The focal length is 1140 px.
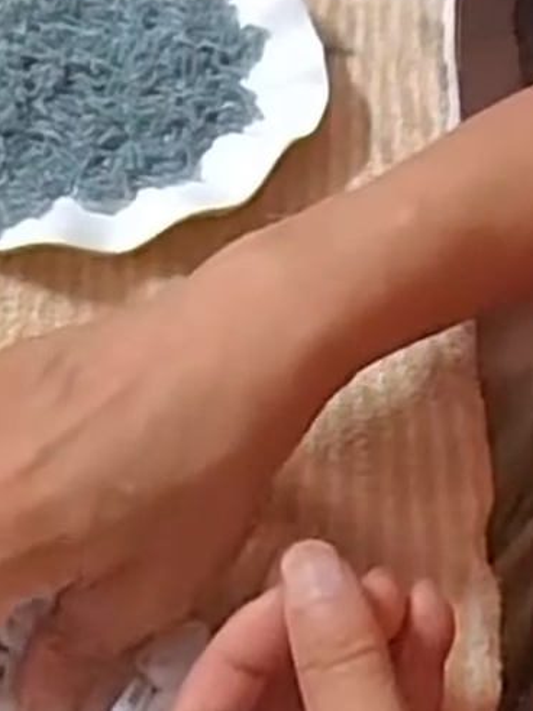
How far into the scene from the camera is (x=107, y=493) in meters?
0.291

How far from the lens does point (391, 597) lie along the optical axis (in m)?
0.305

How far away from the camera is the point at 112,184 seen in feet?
1.380

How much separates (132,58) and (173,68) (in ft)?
0.058

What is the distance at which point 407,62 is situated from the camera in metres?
0.472

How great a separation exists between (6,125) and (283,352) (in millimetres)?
187

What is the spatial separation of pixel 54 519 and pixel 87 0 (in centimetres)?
26.4

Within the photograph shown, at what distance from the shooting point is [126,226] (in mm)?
408

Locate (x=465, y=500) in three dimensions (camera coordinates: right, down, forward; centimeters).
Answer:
(5.9, 4.2, 34.7)

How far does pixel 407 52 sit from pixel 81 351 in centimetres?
23.0

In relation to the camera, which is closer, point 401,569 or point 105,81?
point 401,569

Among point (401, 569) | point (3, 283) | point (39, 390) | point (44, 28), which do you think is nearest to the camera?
point (39, 390)

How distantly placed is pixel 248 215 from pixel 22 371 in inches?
4.79

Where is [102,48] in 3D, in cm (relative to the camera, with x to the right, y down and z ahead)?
(-6.7, -12.5, 45.6)

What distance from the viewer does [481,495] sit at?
347 mm

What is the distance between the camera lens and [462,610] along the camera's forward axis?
0.347 metres

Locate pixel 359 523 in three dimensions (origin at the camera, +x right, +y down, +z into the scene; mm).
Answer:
(28, 49, 348)

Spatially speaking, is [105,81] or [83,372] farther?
[105,81]

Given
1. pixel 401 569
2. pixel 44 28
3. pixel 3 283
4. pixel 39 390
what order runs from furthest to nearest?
pixel 44 28 > pixel 3 283 > pixel 401 569 > pixel 39 390

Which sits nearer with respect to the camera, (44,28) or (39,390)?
(39,390)

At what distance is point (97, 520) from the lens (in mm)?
290

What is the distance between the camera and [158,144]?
0.429 metres

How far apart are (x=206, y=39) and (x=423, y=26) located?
0.097 meters
